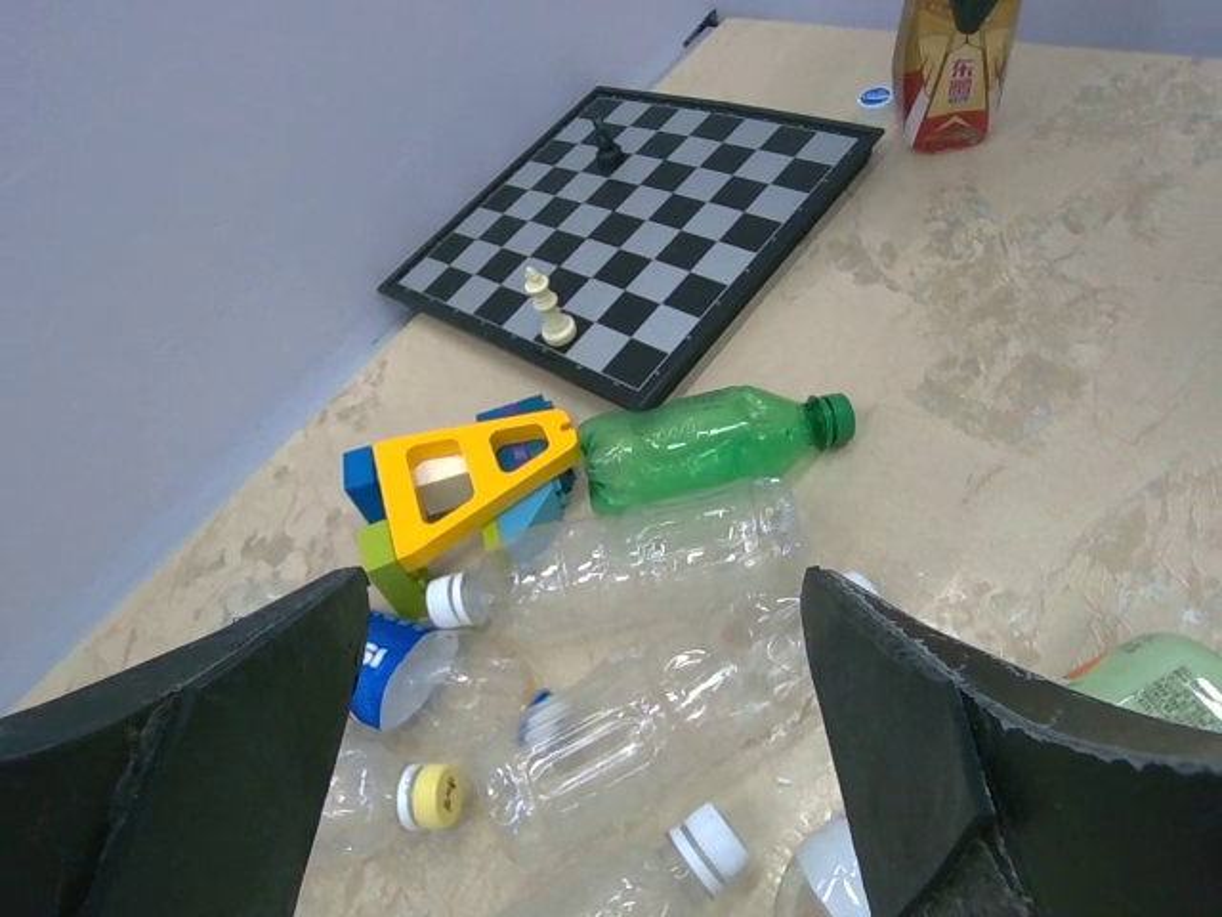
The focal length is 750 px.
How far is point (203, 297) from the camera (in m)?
0.549
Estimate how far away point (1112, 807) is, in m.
0.057
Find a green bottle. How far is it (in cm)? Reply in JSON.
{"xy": [697, 444], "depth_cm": 41.8}
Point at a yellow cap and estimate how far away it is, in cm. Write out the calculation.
Location: (430, 793)
Edges: (396, 797), (466, 797)
Size in the image = 466 − 396 = 70 px
True size ≈ 3.6 cm
Distance = focal length × true size ÷ size in the image = 750 × 3.6 ÷ 70 = 38.6 cm
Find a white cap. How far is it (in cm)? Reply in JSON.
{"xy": [453, 600], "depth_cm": 41.6}
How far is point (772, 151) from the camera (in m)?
0.601
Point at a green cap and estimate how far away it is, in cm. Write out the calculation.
Location: (829, 415)
Edges: (824, 395), (838, 447)
Size in the image = √((838 − 824)² + (447 − 395)²) = 54 px
True size ≈ 3.1 cm
Distance = focal length × true size ÷ size in the image = 750 × 3.1 ÷ 54 = 43.1 cm
